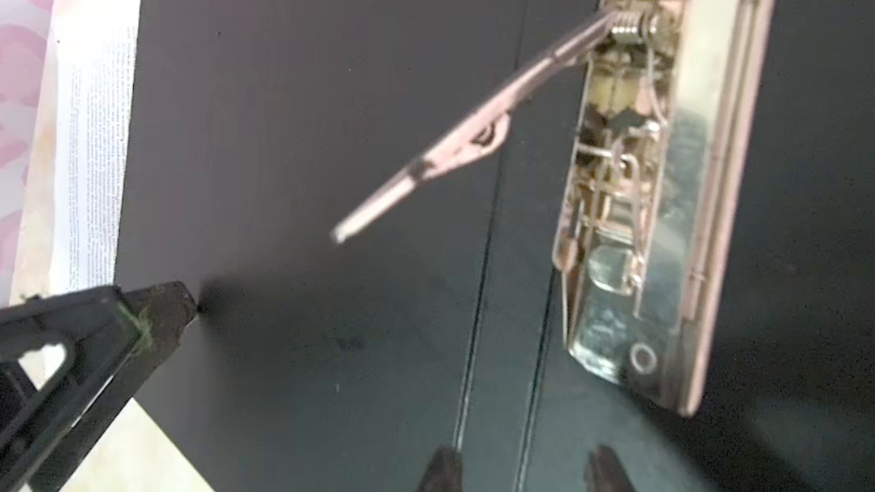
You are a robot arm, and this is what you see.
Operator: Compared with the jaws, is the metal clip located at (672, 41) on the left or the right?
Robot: Right, that's it.
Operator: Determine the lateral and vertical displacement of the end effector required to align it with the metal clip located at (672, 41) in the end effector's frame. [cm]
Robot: It's 3.1 cm right and 6.0 cm up.
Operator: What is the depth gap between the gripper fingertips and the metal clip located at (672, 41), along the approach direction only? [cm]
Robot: Approximately 4.3 cm.
